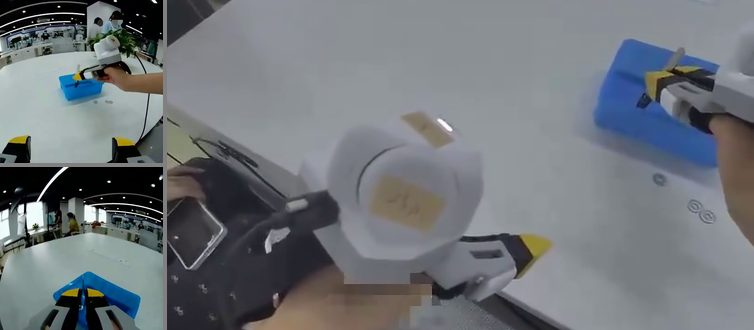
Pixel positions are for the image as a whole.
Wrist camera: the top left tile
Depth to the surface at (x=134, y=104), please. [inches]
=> 12.9 in
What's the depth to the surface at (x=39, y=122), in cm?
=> 23.6 cm
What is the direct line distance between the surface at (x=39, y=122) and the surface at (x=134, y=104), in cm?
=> 37.5 cm
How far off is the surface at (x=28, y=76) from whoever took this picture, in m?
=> 0.522 m
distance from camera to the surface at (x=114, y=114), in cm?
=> 28.0 cm
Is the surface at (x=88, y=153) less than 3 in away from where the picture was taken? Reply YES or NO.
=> NO
